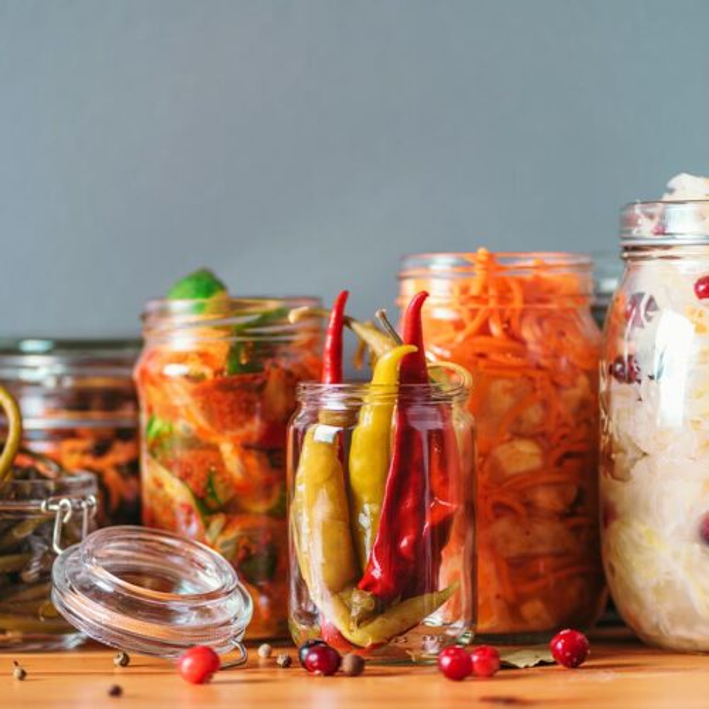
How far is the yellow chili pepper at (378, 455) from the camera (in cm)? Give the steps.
Opposite edges: (406, 344), (360, 564)
Physical size ≈ 8.3 cm
Apparent size = √((406 - 360)² + (564 - 344)²) = 225 px
Focal length ≈ 1820 px
Distance from the camera = focal length × physical size / apparent size = 1820 × 8.3 / 225 = 67.1 cm
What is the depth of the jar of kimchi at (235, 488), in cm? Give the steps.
Opposite edges: (295, 297), (250, 639)
Physical size ≈ 14.0 cm
Apparent size = √((295 - 250)² + (639 - 297)²) = 345 px
Distance from the camera = focal length × physical size / apparent size = 1820 × 14.0 / 345 = 73.9 cm
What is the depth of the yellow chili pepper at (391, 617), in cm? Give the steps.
Opposite edges: (331, 601), (455, 591)
Physical size ≈ 4.6 cm
Apparent size = √((455 - 331)² + (601 - 591)²) = 124 px
Distance from the camera = focal length × physical size / apparent size = 1820 × 4.6 / 124 = 67.5 cm
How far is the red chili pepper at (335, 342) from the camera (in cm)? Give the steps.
Opposite edges: (339, 292), (332, 384)
Physical size ≈ 3.5 cm
Apparent size = √((339 - 332)² + (384 - 292)²) = 92 px
Distance from the camera = focal length × physical size / apparent size = 1820 × 3.5 / 92 = 69.2 cm
